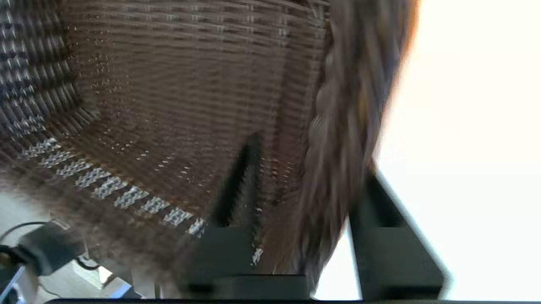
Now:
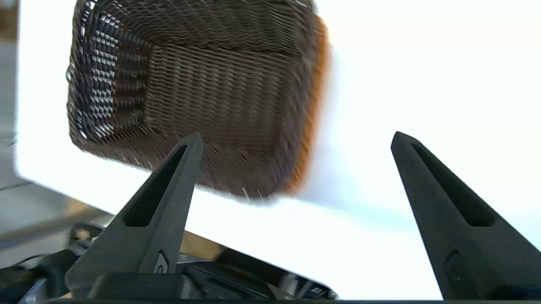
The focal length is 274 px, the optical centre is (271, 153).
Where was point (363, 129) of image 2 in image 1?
[430, 123]
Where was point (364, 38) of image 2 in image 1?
out of view
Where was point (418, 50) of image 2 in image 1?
out of view
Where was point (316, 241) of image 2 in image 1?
[338, 253]
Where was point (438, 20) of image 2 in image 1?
out of view
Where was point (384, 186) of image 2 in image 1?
[445, 206]
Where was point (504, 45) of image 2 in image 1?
out of view
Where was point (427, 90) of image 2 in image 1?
out of view
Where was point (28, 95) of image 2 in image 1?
out of view
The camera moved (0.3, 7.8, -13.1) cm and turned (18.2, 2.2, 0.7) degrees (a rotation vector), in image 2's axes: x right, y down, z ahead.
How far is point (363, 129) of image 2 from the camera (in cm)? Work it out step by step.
In image 1: (430, 123)
Lens distortion: small
Corrected for the turn = (430, 123) rotated by (-18.2, -2.2, -0.7) degrees = (419, 209)
Disparity in y = 209 - 129 = 80 px
Pixels from centre = 209 - 153 = 56 px
Depth = (focal length * move down - pixels from centre * move ahead) / disparity = (274 * 7.8 - 56 * (-13.1)) / 80 = (2137.2 - (-733.6)) / 80 = 2870.8 / 80 = 35.9 cm
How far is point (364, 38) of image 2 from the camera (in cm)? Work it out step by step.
In image 1: out of view, so can't triangulate
Estimated depth ≈ 35.4 cm
